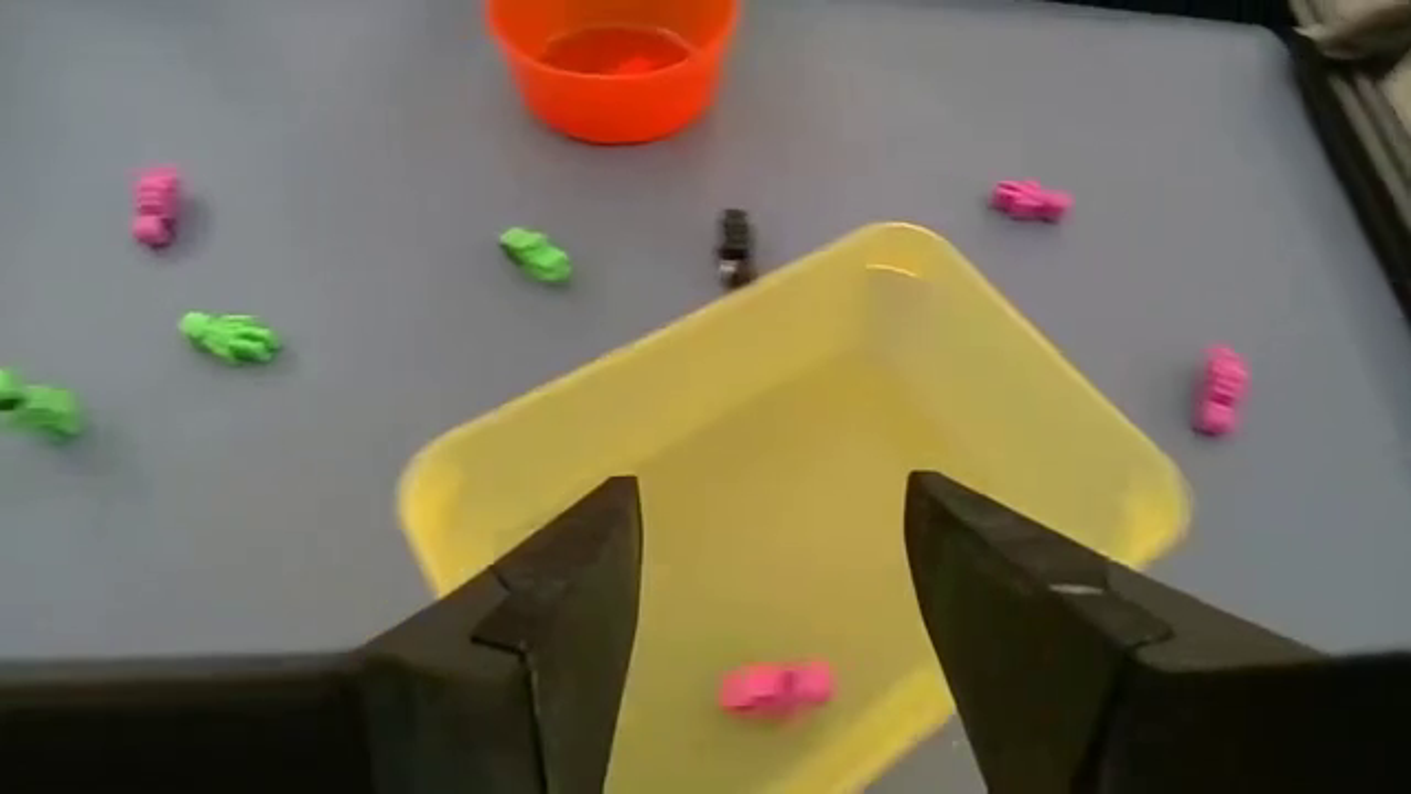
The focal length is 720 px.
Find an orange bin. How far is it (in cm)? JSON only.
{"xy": [614, 58], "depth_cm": 37.9}
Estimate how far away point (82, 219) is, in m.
0.310
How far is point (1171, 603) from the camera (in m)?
0.066
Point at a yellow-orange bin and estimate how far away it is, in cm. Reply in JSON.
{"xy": [865, 371], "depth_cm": 28.4}
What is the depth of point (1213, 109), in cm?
38.4
